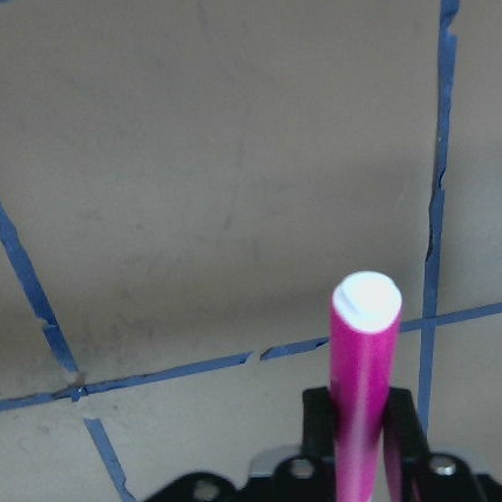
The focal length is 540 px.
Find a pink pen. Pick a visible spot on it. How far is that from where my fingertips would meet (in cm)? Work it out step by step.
Where the fingertips would meet: pixel (357, 428), depth ~ 16.0 cm
Pink pen: pixel (365, 312), depth ~ 12.0 cm
Ahead = object depth - fingertip depth = 12.0 - 16.0 = -4.0 cm
Right of the fingertips ~ -0.1 cm
Down from the fingertips ~ -4.0 cm
Distance = sqrt(ahead**2 + right**2 + down**2) = sqrt((-4.0)**2 + (-0.1)**2 + (-4.0)**2) = 5.7 cm
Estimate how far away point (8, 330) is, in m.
0.318
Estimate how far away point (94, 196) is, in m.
0.284
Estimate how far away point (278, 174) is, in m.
0.298
